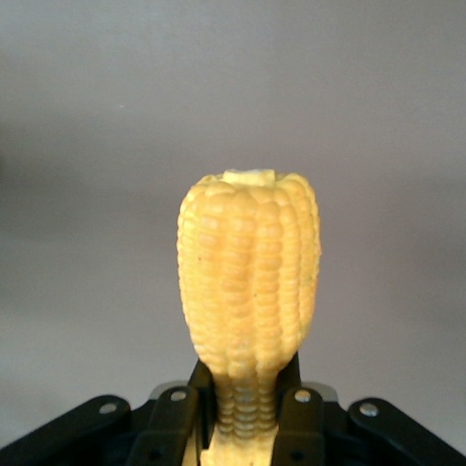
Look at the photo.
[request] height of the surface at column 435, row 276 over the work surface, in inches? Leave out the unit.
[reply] 0.0
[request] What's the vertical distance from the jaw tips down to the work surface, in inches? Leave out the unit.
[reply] 12.3
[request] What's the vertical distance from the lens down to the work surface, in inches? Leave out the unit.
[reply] 17.4
